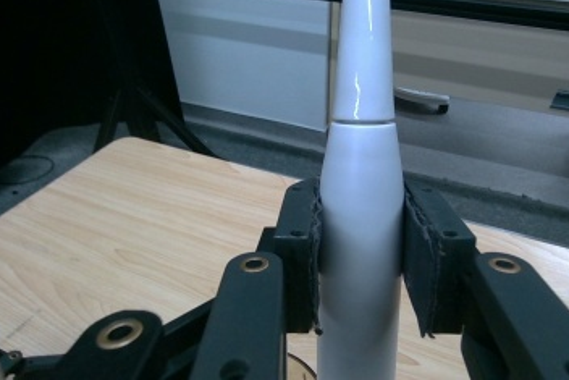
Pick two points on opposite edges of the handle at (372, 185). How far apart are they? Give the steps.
Physical span ≈ 2.1 cm
Edge pixels: (320, 185), (403, 186)
Span in the image = √((403 − 320)² + (186 − 185)²) = 83 px
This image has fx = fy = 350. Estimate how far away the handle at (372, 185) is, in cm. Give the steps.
Depth = focal length × physical span ÷ span in the image = 350 × 2.1 ÷ 83 = 8.9 cm
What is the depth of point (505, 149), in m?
1.588
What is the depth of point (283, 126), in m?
1.551
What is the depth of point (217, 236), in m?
0.394
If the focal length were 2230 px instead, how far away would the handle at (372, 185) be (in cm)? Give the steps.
Depth = focal length × physical span ÷ span in the image = 2230 × 2.1 ÷ 83 = 56.4 cm
